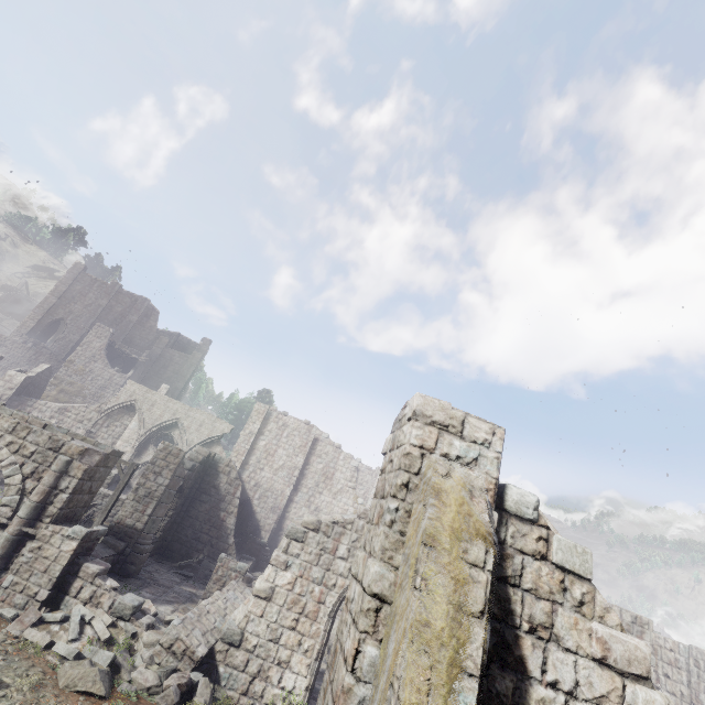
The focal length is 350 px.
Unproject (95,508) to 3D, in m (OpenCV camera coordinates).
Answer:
(-16.60, 10.06, 22.75)

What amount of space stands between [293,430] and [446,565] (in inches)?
1226

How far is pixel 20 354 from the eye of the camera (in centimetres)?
4153

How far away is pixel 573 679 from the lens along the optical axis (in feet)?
13.6

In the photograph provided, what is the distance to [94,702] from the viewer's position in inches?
327

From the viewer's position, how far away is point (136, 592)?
45.9 ft

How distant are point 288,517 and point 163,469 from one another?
16.7 m

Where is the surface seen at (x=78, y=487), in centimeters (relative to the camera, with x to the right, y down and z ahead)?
(-961, 474, 1238)

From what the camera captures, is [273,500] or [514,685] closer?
[514,685]

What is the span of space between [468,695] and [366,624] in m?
1.19

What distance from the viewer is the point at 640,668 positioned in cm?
423

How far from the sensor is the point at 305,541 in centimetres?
1233

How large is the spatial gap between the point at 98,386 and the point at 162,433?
1415 centimetres

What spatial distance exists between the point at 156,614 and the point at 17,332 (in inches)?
1953

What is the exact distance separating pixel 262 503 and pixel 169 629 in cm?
2078

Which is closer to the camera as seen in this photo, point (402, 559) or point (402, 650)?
point (402, 650)

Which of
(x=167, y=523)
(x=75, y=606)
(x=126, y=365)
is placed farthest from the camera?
(x=126, y=365)

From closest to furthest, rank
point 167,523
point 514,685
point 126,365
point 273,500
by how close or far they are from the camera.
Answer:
point 514,685 → point 167,523 → point 273,500 → point 126,365

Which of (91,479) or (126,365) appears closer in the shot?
(91,479)

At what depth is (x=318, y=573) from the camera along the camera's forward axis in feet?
39.4

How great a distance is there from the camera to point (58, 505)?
38.9 ft

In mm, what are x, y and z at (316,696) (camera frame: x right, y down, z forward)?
(-1197, 11513, 11789)

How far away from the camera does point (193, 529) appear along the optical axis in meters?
20.7
